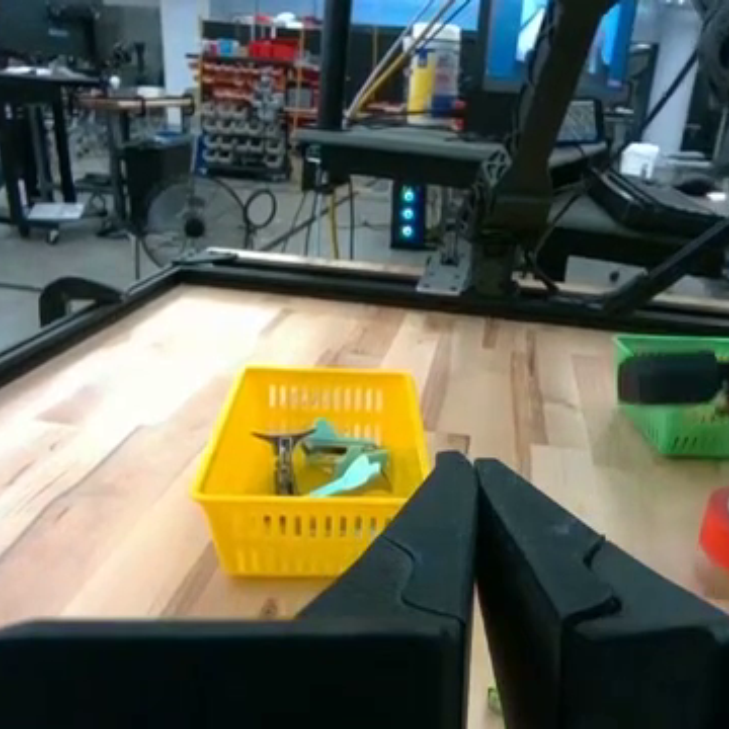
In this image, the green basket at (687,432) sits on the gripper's right.
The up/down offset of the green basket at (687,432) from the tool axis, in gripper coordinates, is 15.3 cm down.
